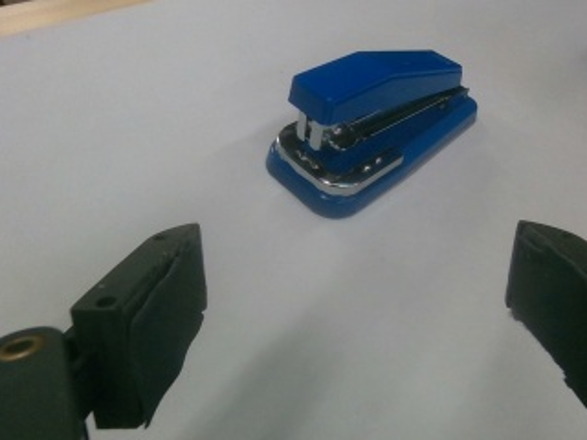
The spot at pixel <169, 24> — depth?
About 0.305 m from the camera.
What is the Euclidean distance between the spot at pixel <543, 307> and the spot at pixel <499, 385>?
Straight line: 0.080 m.
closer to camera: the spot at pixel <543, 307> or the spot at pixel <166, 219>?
the spot at pixel <543, 307>
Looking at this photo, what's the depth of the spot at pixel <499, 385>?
It's about 0.141 m away.
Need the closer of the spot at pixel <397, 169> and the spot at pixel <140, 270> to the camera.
The spot at pixel <140, 270>, I think.
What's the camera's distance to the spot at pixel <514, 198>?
It's roughly 0.203 m from the lens.
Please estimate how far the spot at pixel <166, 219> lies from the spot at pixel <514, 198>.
About 0.176 m apart.
